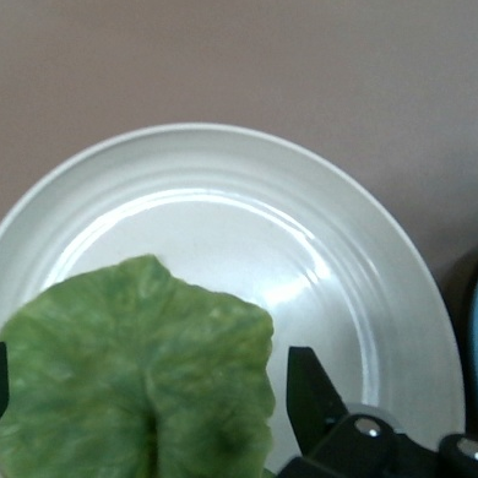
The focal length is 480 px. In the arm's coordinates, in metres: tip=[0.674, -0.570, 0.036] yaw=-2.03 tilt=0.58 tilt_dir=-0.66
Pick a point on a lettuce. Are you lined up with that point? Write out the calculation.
Lettuce: at (136, 365)
Going straight down, the gripper lands at: (147, 370)
Offset right in the picture ≈ -0.003 m
Offset up in the picture ≈ 0.002 m
Picture right, in the arm's axes = (cos(yaw), sin(yaw)) = (cos(-2.03), sin(-2.03)) = (-0.443, -0.896)
Picture up, in the arm's axes = (-sin(yaw), cos(yaw)) = (0.896, -0.443)
Move = offset right × picture right + offset up × picture up = -0.003 × (-0.443, -0.896) + 0.002 × (0.896, -0.443) = (0.003, 0.002) m
Target = tip + move = (0.674, -0.570) + (0.003, 0.002) = (0.677, -0.568) m
Distance to move = √(0.003² + 0.002²) = 0.004 m
Lined up (within 0.02 m)? 0.004 < 0.02, so yes
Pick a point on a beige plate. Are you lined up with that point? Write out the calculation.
Beige plate: at (211, 185)
Going straight down, the gripper lands at: (147, 370)
Offset right in the picture ≈ 0.031 m
Offset up in the picture ≈ 0.086 m
Picture right, in the arm's axes = (cos(yaw), sin(yaw)) = (cos(-2.03), sin(-2.03)) = (-0.443, -0.896)
Picture up, in the arm's axes = (-sin(yaw), cos(yaw)) = (0.896, -0.443)
Move = offset right × picture right + offset up × picture up = 0.031 × (-0.443, -0.896) + 0.086 × (0.896, -0.443) = (0.063, -0.066) m
Target = tip + move = (0.674, -0.570) + (0.063, -0.066) = (0.737, -0.636) m
Distance to move = √(0.063² + (-0.066)²) = 0.091 m
Lined up (within 0.02 m)? 0.091 ≥ 0.02, so no
